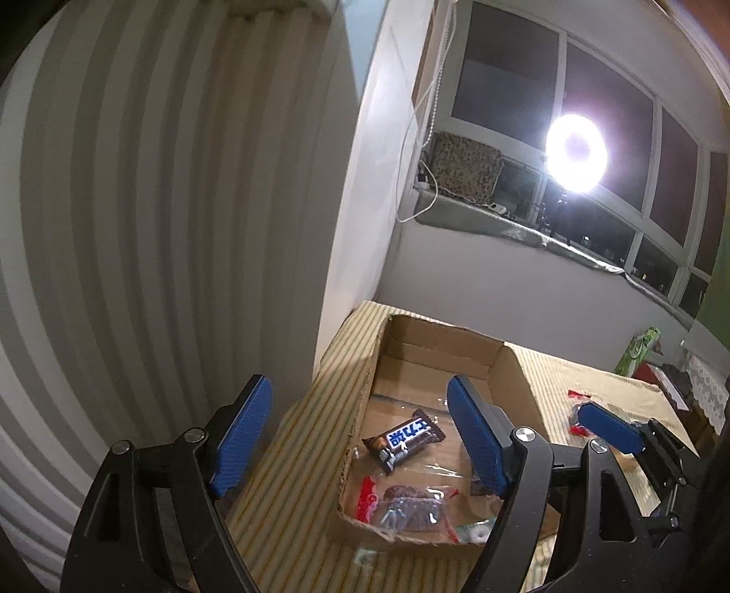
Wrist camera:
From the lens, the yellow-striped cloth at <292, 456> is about 20.4 cm away.
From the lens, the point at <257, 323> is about 27.0 cm away.
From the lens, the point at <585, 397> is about 29.0 cm away.
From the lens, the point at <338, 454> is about 21.7 cm away.
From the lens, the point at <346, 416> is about 25.8 cm away.
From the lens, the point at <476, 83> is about 109.6 cm away.
